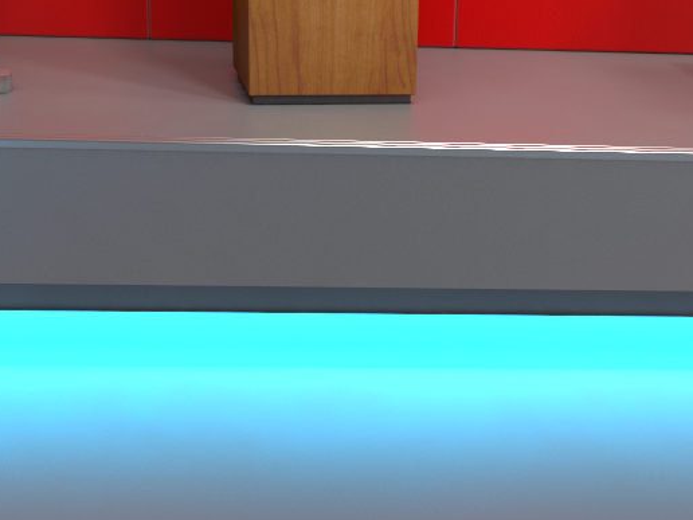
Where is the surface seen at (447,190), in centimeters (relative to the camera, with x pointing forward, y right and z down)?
(123, 11, -7)

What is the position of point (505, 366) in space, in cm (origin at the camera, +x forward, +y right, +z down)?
(132, 18, 12)

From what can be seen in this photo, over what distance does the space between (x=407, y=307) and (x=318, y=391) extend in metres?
0.27

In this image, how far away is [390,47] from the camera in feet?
4.72

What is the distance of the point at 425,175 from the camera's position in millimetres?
1225

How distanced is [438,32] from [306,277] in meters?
0.83

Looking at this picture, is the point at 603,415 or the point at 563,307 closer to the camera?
the point at 603,415

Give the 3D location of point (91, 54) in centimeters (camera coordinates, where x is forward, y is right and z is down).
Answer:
(180, -38, -30)

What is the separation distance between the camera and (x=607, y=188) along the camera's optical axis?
1.23m

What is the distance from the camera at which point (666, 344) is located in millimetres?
1385

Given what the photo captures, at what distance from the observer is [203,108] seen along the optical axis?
141 centimetres

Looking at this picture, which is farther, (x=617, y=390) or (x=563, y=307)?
(x=563, y=307)

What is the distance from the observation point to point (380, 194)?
48.5 inches

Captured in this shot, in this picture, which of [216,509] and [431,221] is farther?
[431,221]

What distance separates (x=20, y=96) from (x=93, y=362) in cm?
35

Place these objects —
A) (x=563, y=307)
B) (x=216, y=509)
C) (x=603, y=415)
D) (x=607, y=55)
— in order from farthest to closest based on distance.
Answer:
(x=607, y=55)
(x=563, y=307)
(x=603, y=415)
(x=216, y=509)

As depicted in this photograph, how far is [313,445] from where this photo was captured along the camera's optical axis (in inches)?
44.6

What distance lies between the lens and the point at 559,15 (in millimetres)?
1952

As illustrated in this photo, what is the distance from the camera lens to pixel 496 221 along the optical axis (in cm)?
124

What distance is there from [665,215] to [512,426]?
0.92 ft

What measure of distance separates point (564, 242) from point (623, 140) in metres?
0.14

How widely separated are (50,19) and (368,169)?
0.94 meters

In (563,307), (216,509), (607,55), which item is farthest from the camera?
(607,55)
